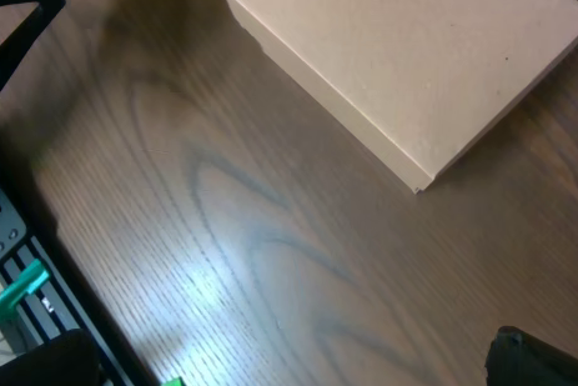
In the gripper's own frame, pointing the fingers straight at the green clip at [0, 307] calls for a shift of 27.4 cm to the left and 17.0 cm down.
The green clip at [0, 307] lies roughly 39.9 cm from the fingertips.
